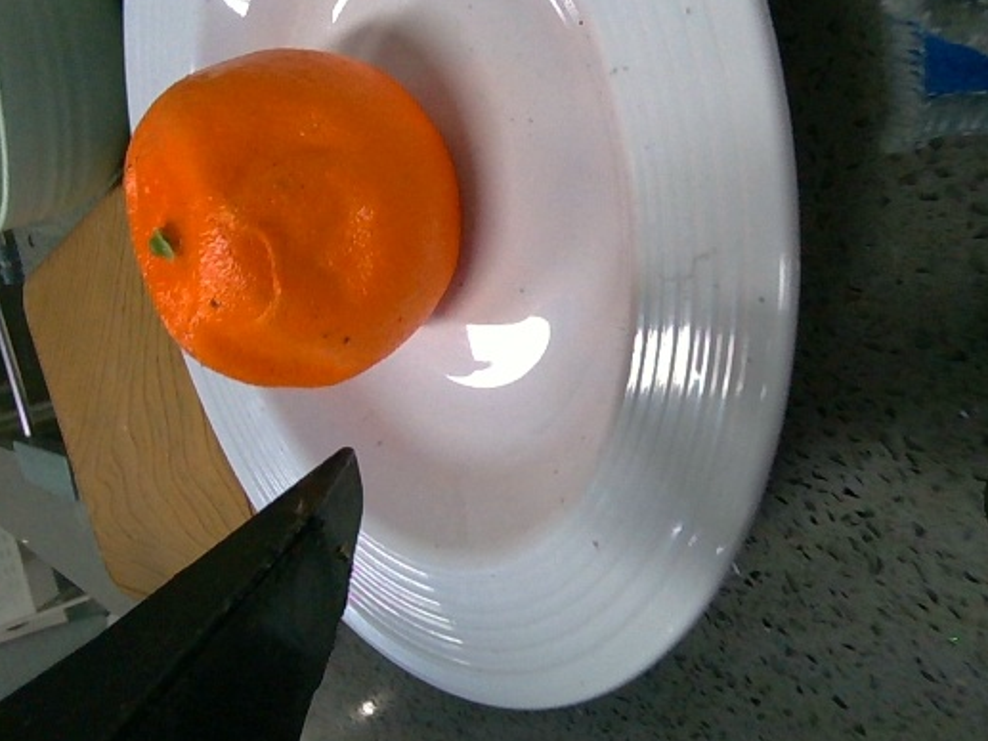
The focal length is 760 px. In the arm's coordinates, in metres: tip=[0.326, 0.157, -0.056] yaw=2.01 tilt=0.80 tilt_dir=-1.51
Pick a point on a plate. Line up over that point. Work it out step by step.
Plate: pixel (566, 442)
Spot straight below the gripper: (716, 436)
Offset right in the image ≈ -0.047 m
Offset up in the image ≈ -0.022 m
Image right, in the arm's axes = (cos(yaw), sin(yaw)) = (cos(2.01), sin(2.01)) = (-0.425, 0.905)
Image up, in the arm's axes = (-sin(yaw), cos(yaw)) = (-0.905, -0.425)
Move = offset right × image right + offset up × image up = -0.047 × (-0.425, 0.905) + (-0.022) × (-0.905, -0.425) = (0.040, -0.033) m
New position = tip + move = (0.326, 0.157) + (0.040, -0.033) = (0.366, 0.124) m
Length of the move = √(0.040² + (-0.033)²) = 0.052 m
Lined up already (within 0.02 m)? 0.052 ≥ 0.02, so no
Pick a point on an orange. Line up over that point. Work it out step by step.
Orange: pixel (291, 184)
Spot straight below the gripper: (716, 436)
Offset right in the image ≈ -0.081 m
Offset up in the image ≈ 0.030 m
Image right, in the arm's axes = (cos(yaw), sin(yaw)) = (cos(2.01), sin(2.01)) = (-0.425, 0.905)
Image up, in the arm's axes = (-sin(yaw), cos(yaw)) = (-0.905, -0.425)
Move = offset right × image right + offset up × image up = -0.081 × (-0.425, 0.905) + 0.030 × (-0.905, -0.425) = (0.007, -0.086) m
New position = tip + move = (0.326, 0.157) + (0.007, -0.086) = (0.333, 0.071) m
Length of the move = √(0.007² + (-0.086)²) = 0.086 m
Lined up already (within 0.02 m)? 0.086 ≥ 0.02, so no
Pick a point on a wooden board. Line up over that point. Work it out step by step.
Wooden board: pixel (163, 497)
Spot straight below the gripper: (716, 436)
Offset right in the image ≈ -0.330 m
Offset up in the image ≈ -0.150 m
Image right, in the arm's axes = (cos(yaw), sin(yaw)) = (cos(2.01), sin(2.01)) = (-0.425, 0.905)
Image up, in the arm's axes = (-sin(yaw), cos(yaw)) = (-0.905, -0.425)
Move = offset right × image right + offset up × image up = -0.330 × (-0.425, 0.905) + (-0.150) × (-0.905, -0.425) = (0.276, -0.235) m
New position = tip + move = (0.326, 0.157) + (0.276, -0.235) = (0.602, -0.078) m
Length of the move = √(0.276² + (-0.235)²) = 0.362 m
Lined up already (within 0.02 m)? 0.362 ≥ 0.02, so no
